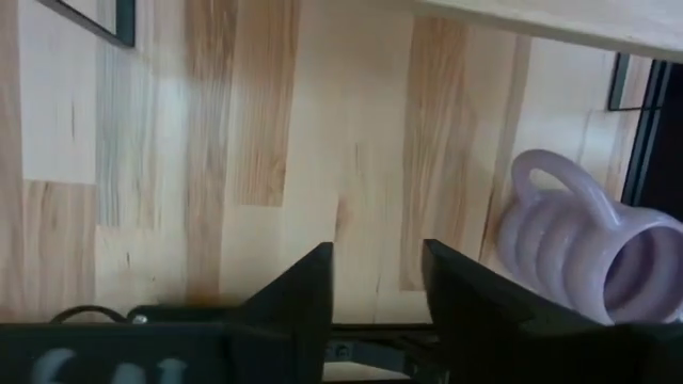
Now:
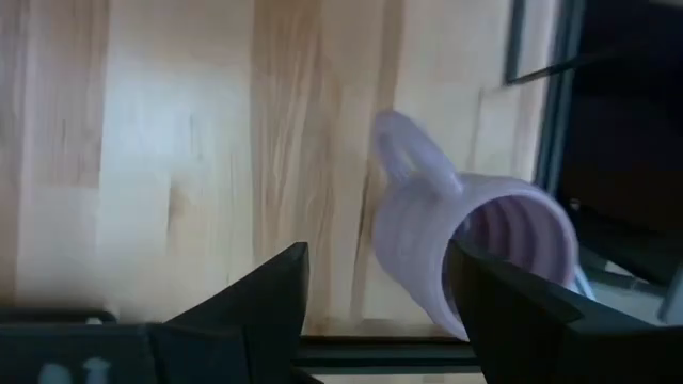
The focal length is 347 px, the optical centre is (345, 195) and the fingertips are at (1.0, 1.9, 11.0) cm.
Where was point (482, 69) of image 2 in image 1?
[590, 97]
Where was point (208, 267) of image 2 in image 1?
[365, 268]
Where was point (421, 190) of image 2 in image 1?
[571, 215]
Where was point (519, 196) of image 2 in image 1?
[661, 227]
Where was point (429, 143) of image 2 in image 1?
[588, 181]
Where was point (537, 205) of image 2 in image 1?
[672, 233]
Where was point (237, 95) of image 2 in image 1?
[393, 124]
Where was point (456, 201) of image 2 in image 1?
[616, 231]
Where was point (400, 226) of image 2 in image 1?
[548, 242]
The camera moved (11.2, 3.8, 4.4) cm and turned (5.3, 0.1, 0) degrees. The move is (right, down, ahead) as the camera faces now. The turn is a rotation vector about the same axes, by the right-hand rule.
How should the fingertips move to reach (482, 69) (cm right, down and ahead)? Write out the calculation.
Same point in image 1: (590, 97)
Lens distortion: small
Without the rotation = (590, 97) rotated by (-5.3, -0.1, 0) degrees = (584, 131)
Disparity in x = 584 - 482 = 102 px
Pixels from centre = 584 - 345 = 239 px
Depth = (focal length * move right - pixels from centre * move ahead) / disparity = (347 * 11.2 - 239 * 4.4) / 102 = (3886.4 - 1051.6) / 102 = 2834.8 / 102 = 27.8 cm
Right of the camera: about 11.1 cm
Down from the camera: about -10.2 cm
Offset = (right, down, depth) - fingertips = (11.1, -10.2, 27.8) - (1.0, 1.9, 11.0) = (10.1, -12.1, 16.8) cm
If I closed now, would that point be between the fingertips? no
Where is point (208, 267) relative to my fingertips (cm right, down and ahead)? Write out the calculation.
Same point in image 1: (365, 268)
Lens distortion: small
Without the rotation = (365, 268) rotated by (-5.3, -0.1, 0) degrees = (365, 302)
Disparity in x = 365 - 208 = 157 px
Pixels from centre = 365 - 345 = 20 px
Depth = (focal length * move right - pixels from centre * move ahead) / disparity = (347 * 11.2 - 20 * 4.4) / 157 = (3886.4 - 88) / 157 = 3798.4 / 157 = 24.2 cm
Right of the camera = (x - centre x) * depth / focal length = (208 - 345) * 24.2 / 347 = -9.6 cm
Down from the camera = (y - centre y) * depth / focal length = (267 - 195) * 24.2 / 347 = 5.0 cm
Offset = (right, down, depth) - fingertips = (-9.6, 5.0, 24.2) - (1.0, 1.9, 11.0) = (-10.6, 3.1, 13.2) cm
If I closed now, would that point be between the fingertips? no
